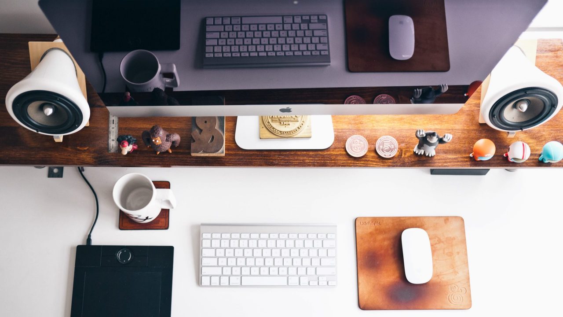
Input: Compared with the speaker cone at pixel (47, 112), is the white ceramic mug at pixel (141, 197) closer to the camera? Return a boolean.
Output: false
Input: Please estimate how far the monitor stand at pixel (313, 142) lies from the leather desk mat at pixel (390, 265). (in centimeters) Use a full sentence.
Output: The leather desk mat at pixel (390, 265) lies at a distance from the monitor stand at pixel (313, 142) of about 29.4 cm.
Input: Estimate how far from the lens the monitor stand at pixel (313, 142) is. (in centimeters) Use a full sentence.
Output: The monitor stand at pixel (313, 142) lies at roughly 90.0 cm from the camera.
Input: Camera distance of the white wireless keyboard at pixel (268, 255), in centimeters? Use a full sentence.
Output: The camera sees the white wireless keyboard at pixel (268, 255) at a depth of 93.6 cm.
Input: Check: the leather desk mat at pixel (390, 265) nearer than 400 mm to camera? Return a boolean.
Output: false
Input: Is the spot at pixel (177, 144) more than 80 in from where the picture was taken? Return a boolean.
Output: false
